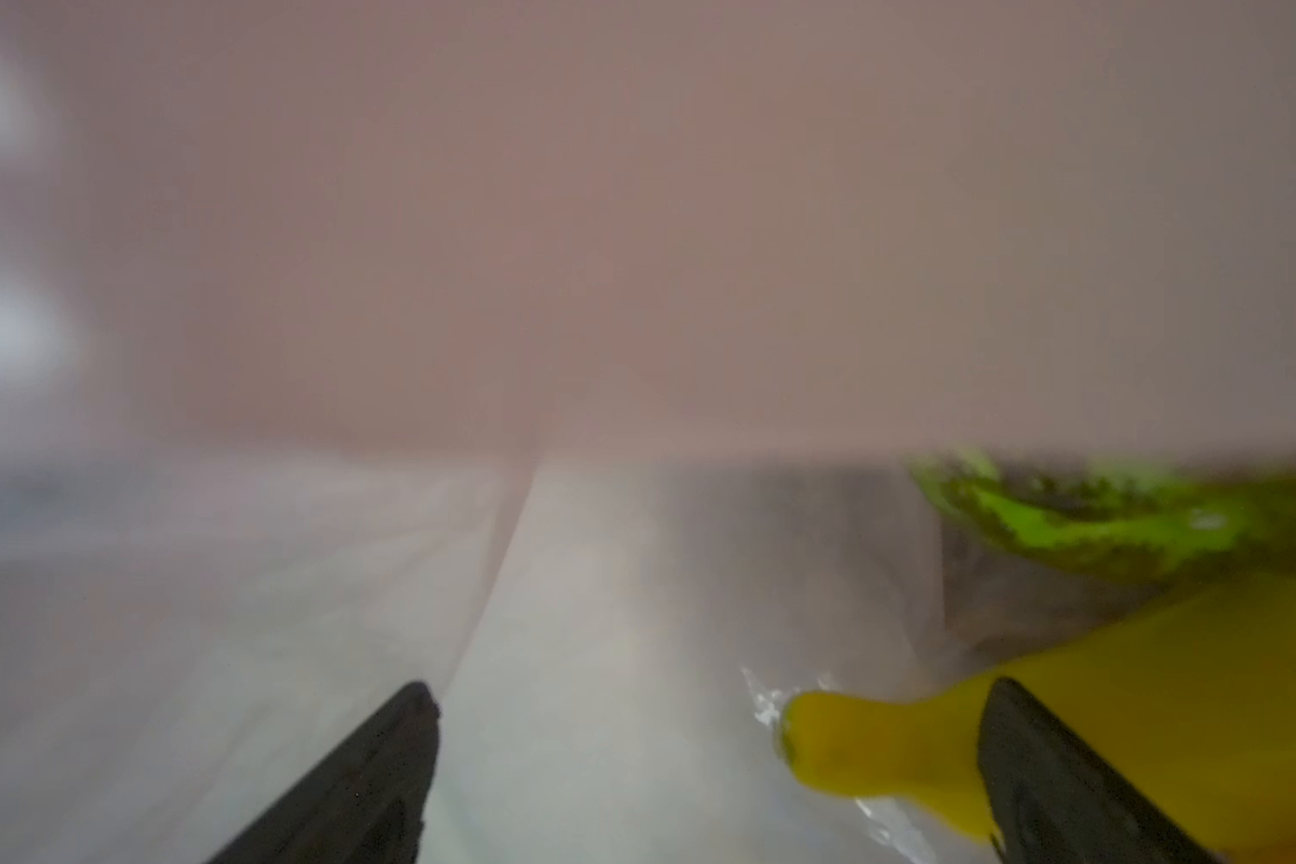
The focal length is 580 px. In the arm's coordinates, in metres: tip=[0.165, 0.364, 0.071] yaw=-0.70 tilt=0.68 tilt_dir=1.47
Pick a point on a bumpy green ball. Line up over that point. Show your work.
Bumpy green ball: at (1104, 521)
Going straight down, the gripper lands at: (792, 615)
Gap right in the picture ≈ 0.064 m
Gap up in the picture ≈ 0.025 m
Picture right, in the arm's axes = (cos(yaw), sin(yaw)) = (cos(-0.70), sin(-0.70)) = (0.765, -0.644)
Picture up, in the arm's axes = (-sin(yaw), cos(yaw)) = (0.644, 0.765)
Move = gap right × picture right + gap up × picture up = 0.064 × (0.765, -0.644) + 0.025 × (0.644, 0.765) = (0.065, -0.022) m
Target = tip + move = (0.165, 0.364) + (0.065, -0.022) = (0.230, 0.342) m
Distance to move = √(0.065² + (-0.022)²) = 0.069 m
Lined up to begin with (within 0.02 m)? 0.069 ≥ 0.02, so no
